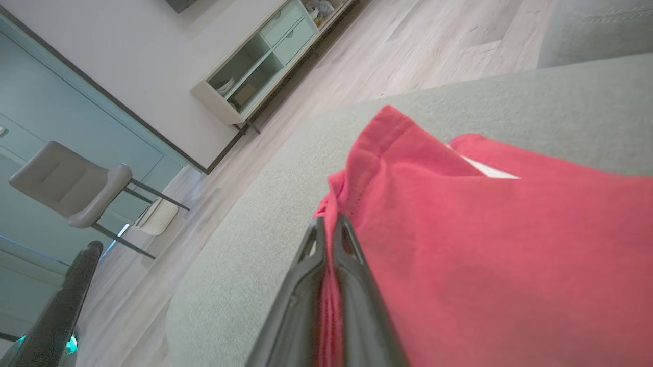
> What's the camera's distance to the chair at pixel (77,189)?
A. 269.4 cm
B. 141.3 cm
B. 141.3 cm
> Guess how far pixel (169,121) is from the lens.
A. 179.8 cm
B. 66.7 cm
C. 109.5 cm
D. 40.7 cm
A. 179.8 cm
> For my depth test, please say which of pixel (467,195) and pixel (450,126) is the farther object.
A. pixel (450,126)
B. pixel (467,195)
A. pixel (450,126)
